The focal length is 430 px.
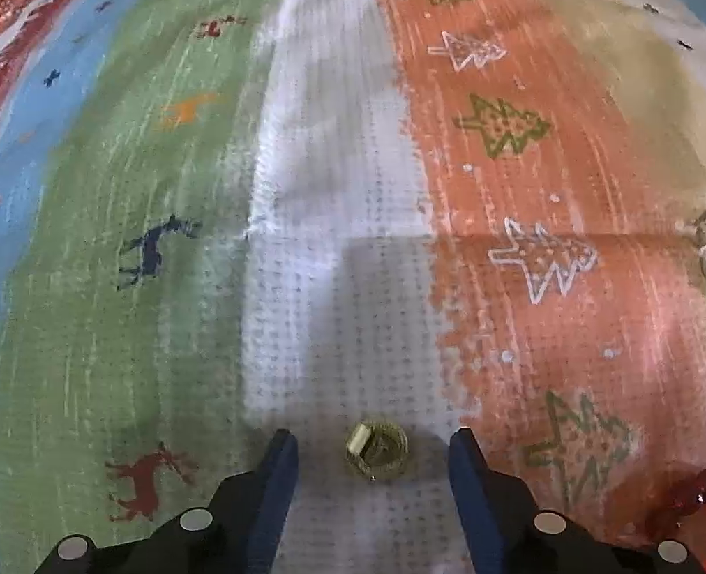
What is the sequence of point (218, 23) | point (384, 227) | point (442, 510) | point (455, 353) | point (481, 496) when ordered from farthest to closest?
point (218, 23) → point (384, 227) → point (455, 353) → point (442, 510) → point (481, 496)

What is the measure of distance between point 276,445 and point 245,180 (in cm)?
10.1

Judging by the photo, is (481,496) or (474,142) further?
(474,142)

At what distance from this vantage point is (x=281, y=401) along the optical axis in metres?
0.124

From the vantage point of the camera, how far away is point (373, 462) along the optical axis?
0.115 m

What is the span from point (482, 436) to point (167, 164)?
16.1 cm

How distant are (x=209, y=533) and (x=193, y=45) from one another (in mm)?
246

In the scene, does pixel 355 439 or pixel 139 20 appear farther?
pixel 139 20

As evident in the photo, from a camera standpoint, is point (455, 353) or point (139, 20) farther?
point (139, 20)

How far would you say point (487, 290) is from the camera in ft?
0.452

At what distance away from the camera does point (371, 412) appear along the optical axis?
12.2cm

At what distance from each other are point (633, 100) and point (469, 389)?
0.189 metres

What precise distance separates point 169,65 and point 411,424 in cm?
22.3

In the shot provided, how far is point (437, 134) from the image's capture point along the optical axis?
170 millimetres

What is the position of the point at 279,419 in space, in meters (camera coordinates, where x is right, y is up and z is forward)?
(-0.022, -0.039, 0.121)

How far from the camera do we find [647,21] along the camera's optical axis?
227 millimetres

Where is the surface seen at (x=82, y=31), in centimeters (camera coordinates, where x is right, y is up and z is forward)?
(-21.7, 21.3, 24.9)

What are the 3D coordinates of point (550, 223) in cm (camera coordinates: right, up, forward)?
(7.5, 2.6, 15.0)

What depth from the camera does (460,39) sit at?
0.664ft

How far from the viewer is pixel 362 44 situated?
201 mm

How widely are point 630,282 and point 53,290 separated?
227mm

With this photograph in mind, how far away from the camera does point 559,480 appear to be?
4.32 inches

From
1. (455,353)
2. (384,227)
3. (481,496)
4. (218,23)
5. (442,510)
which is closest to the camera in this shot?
(481,496)
